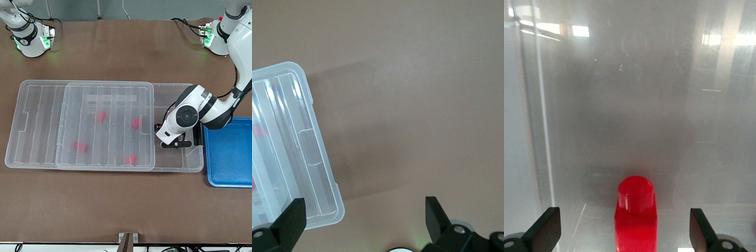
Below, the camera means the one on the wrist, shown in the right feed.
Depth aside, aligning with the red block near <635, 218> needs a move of 0.8 cm to the right and 0.6 cm up.
